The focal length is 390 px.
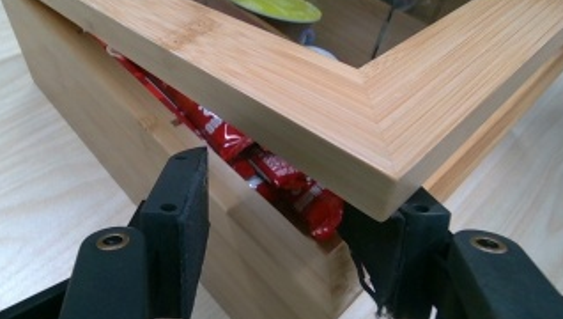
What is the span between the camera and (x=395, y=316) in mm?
81

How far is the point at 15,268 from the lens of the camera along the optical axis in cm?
16.0

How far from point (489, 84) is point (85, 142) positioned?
19.7cm

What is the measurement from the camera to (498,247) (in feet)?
0.24

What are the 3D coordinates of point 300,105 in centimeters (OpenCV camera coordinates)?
(0.3, -1.1, 7.8)

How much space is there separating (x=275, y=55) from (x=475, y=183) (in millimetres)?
193

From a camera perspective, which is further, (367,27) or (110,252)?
(367,27)

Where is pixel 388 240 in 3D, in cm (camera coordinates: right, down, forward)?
(2.1, 1.6, 8.0)

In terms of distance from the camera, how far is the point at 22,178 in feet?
0.62

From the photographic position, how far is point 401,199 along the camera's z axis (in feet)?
0.24

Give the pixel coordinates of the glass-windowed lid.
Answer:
[330,108]

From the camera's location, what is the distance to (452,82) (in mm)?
87

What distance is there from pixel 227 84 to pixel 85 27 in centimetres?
7.5

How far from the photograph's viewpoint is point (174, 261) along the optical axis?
73 millimetres

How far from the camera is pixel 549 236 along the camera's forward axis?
22.3cm

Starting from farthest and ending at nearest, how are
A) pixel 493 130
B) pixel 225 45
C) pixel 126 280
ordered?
pixel 493 130
pixel 225 45
pixel 126 280

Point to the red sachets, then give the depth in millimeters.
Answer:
[261,162], 168 millimeters

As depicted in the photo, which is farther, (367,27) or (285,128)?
(367,27)

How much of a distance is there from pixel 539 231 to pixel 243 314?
174 mm
